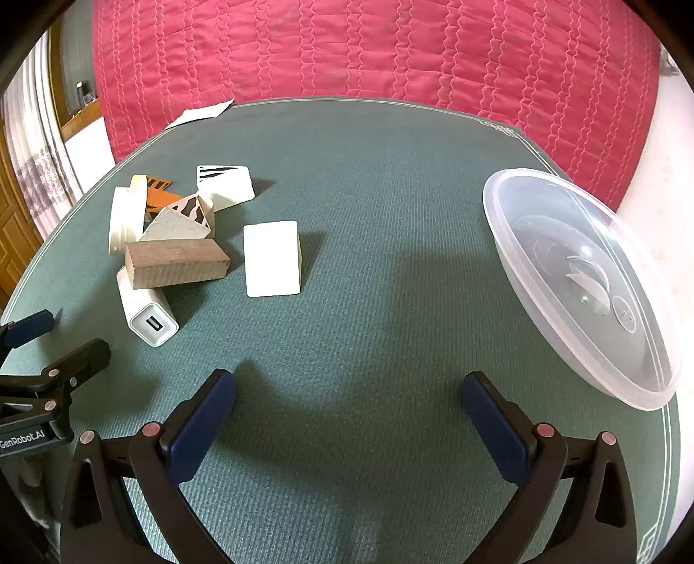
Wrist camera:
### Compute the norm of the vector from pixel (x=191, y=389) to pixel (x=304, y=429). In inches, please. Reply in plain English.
It comes to 2.3 inches.

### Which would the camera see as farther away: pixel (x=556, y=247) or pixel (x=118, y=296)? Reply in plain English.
Pixel (x=556, y=247) is further away.

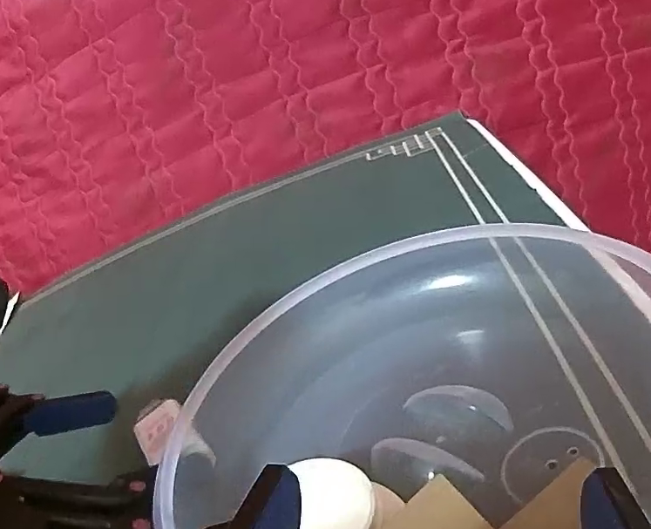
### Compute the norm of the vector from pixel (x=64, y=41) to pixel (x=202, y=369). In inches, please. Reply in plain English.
It comes to 20.2 inches.

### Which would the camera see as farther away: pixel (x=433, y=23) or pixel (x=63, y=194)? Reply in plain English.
Pixel (x=63, y=194) is further away.

